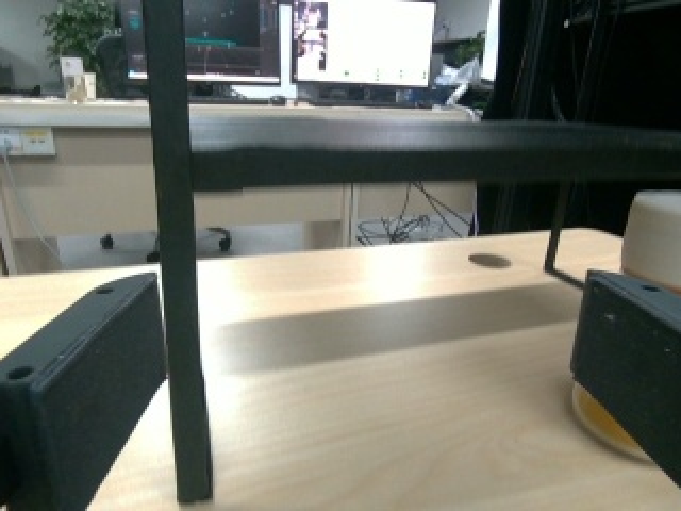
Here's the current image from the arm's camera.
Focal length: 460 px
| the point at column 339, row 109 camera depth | 162.3 cm. |
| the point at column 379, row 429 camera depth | 20.8 cm. |
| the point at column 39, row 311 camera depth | 30.3 cm. |
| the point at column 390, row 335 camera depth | 28.9 cm. |
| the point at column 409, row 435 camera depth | 20.5 cm. |
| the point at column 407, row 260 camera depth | 42.0 cm. |
